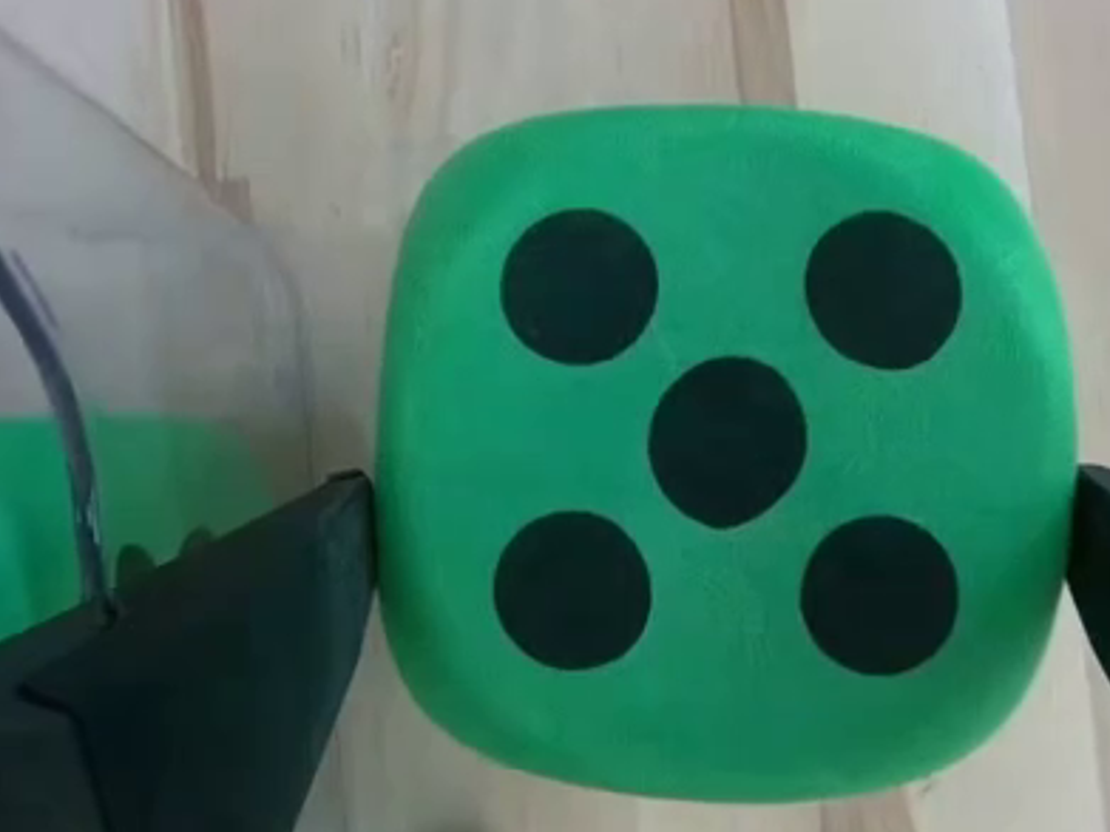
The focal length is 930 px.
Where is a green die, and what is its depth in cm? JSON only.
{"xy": [728, 447], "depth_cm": 9.9}
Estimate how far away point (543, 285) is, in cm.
10.0
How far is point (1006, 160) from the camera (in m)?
0.182
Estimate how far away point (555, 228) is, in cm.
10.0
